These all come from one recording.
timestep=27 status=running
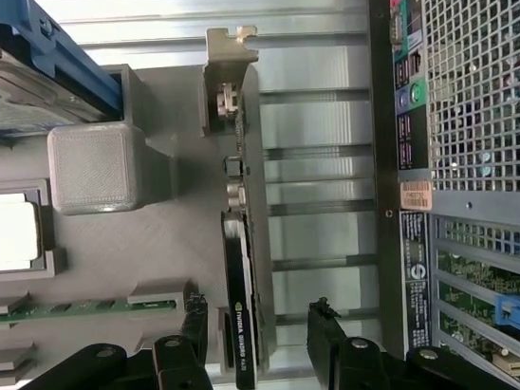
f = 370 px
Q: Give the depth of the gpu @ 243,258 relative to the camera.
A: 18.4 centimeters
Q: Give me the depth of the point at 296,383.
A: 27.2 centimeters
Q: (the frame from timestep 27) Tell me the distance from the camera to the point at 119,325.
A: 25.0 centimeters
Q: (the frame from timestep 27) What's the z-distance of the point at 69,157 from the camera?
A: 11.4 centimeters
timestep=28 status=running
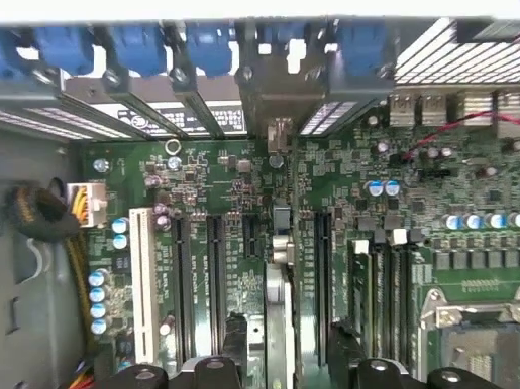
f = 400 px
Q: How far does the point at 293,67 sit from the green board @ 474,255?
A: 17.3 centimeters
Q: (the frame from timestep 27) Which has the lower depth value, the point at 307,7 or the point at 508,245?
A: the point at 508,245
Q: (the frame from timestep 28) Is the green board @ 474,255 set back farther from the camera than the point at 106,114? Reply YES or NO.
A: YES
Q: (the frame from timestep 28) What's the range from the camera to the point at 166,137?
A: 22.6 centimeters
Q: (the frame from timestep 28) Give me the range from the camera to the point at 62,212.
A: 19.4 centimeters
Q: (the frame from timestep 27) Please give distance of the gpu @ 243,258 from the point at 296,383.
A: 14.3 centimeters
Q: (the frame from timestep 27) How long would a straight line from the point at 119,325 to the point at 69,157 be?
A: 17.4 centimeters
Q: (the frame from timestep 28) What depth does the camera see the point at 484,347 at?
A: 22.9 centimeters
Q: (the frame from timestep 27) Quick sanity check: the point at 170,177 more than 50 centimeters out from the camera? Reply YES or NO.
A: NO
